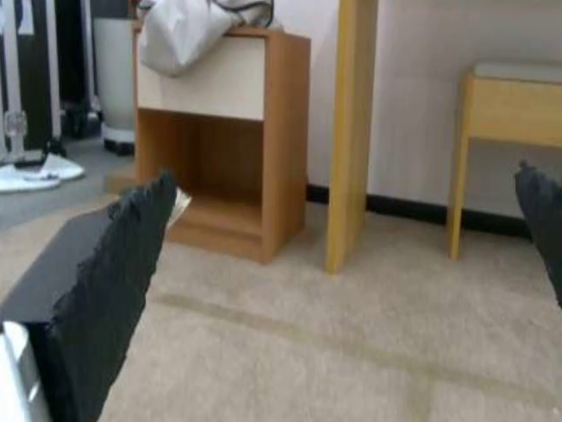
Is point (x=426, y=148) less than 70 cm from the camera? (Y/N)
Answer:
N
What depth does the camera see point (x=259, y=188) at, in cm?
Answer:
137.2 cm
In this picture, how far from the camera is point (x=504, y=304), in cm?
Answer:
90.3 cm
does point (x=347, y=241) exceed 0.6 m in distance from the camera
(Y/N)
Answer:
Y
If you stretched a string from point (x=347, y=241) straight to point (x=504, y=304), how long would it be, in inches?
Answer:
15.5 in
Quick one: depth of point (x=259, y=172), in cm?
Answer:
135.8 cm
